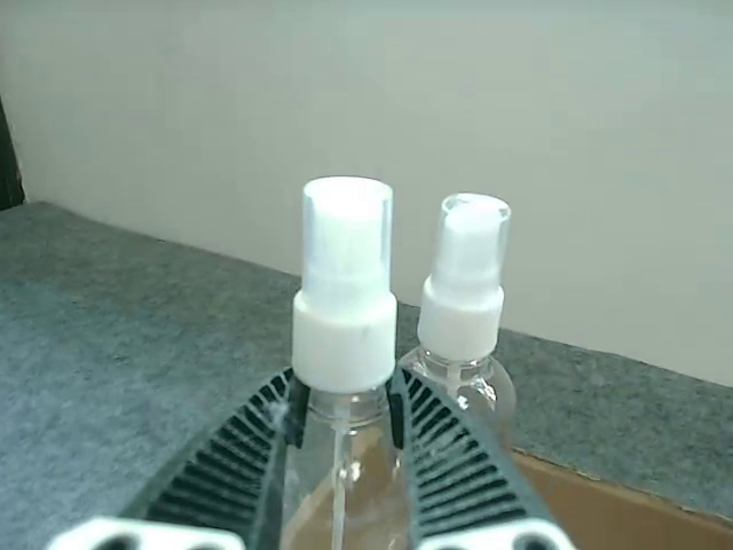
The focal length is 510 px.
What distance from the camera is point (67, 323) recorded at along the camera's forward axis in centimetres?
35.1

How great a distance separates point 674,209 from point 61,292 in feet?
1.376

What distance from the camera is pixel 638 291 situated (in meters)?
0.311

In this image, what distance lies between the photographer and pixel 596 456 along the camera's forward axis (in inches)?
9.89

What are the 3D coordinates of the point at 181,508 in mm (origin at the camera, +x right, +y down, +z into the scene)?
(-30, 36, 80)

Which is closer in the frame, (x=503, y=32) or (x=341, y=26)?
(x=503, y=32)

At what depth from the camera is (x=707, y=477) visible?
240mm

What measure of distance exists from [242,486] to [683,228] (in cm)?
28.5

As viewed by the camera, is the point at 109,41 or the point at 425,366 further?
the point at 109,41

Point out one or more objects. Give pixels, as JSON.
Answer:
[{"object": "capped bottle", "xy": [344, 297]}]

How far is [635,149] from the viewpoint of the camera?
286 mm

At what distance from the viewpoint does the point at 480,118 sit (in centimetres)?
31.9

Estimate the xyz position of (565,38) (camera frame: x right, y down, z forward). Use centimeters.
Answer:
(10.1, -12.9, 28.2)

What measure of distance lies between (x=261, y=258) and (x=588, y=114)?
281mm

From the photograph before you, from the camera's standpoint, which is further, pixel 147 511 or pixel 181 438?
pixel 181 438

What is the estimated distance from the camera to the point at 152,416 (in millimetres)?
270

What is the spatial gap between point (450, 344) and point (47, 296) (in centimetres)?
36.5

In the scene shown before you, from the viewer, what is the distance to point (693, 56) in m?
0.258
